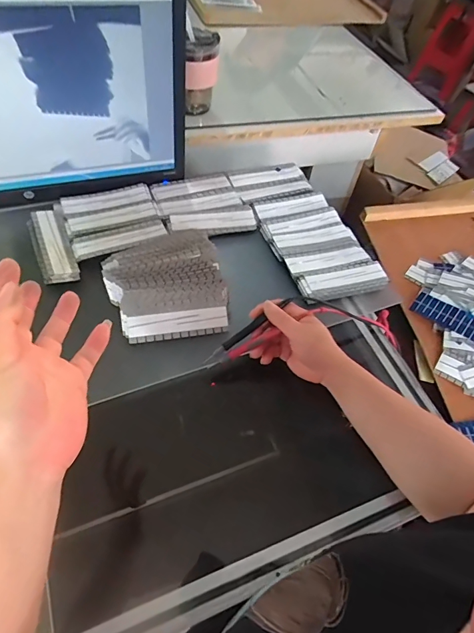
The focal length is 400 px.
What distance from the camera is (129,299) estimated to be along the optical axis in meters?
0.497

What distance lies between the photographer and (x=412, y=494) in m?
0.408

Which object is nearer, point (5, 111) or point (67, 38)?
point (67, 38)

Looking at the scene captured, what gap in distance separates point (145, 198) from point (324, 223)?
0.290m

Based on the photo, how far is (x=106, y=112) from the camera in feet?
1.784

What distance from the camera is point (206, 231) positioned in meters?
0.612

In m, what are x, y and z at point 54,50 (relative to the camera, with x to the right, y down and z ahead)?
(-0.211, -0.307, 0.463)

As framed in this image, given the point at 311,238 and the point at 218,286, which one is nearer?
the point at 218,286

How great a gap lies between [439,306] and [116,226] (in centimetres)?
51.2

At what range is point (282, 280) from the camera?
2.078ft

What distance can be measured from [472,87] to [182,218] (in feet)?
6.431

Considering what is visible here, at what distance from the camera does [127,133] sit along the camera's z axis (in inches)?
22.77

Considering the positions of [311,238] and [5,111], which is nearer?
[5,111]

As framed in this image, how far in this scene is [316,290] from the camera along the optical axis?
56.6 cm

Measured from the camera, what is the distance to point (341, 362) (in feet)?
1.496

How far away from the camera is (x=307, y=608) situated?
0.756 ft

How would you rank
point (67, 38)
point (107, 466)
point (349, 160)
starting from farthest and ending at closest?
point (349, 160), point (107, 466), point (67, 38)

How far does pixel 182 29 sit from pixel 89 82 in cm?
13.2

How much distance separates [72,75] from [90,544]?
2.502 ft

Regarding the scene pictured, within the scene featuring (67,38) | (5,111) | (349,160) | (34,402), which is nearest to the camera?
(34,402)

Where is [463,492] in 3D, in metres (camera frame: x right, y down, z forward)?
(0.221, 0.172, 0.390)

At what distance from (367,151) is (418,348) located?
0.536 meters

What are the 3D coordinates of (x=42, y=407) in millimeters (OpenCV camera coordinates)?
(-102, 48, 210)
